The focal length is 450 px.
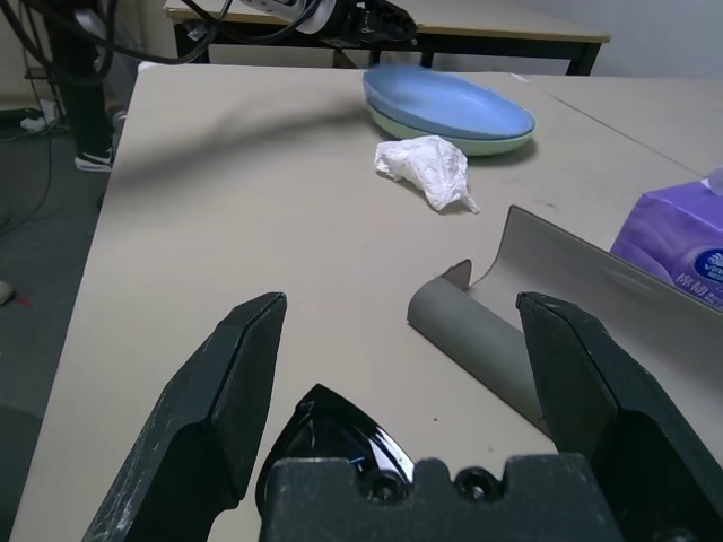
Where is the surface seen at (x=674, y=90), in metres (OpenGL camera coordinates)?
(0.599, 0.341, -0.836)

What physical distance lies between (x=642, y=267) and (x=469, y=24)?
114.5cm

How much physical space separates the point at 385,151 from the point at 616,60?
151.1 cm

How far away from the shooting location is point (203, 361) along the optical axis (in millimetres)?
91

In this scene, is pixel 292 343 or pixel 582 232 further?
pixel 582 232

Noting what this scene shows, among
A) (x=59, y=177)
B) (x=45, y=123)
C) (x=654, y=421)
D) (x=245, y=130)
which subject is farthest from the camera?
(x=45, y=123)

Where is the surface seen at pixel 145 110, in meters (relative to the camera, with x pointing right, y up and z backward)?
(-0.219, 0.167, -0.457)

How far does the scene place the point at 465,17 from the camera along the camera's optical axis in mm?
1296

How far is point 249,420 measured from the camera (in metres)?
0.096

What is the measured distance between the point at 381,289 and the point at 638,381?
0.196 metres

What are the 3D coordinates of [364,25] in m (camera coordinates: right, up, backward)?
(0.007, 0.250, -0.452)

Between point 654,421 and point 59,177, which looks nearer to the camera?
point 654,421

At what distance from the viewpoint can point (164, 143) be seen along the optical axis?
40.2 cm

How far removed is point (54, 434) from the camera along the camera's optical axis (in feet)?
0.580

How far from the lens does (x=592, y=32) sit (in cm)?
133.0

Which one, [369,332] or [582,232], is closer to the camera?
[369,332]

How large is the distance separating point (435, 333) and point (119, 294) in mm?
174

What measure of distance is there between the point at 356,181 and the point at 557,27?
1300 mm

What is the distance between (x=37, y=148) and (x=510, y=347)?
2584mm

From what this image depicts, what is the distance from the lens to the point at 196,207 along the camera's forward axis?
325 millimetres

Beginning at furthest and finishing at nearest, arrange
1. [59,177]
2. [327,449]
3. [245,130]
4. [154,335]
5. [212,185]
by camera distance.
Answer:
[59,177]
[245,130]
[212,185]
[154,335]
[327,449]

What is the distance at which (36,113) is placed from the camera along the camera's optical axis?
2363 mm

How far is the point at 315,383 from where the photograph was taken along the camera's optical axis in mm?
214
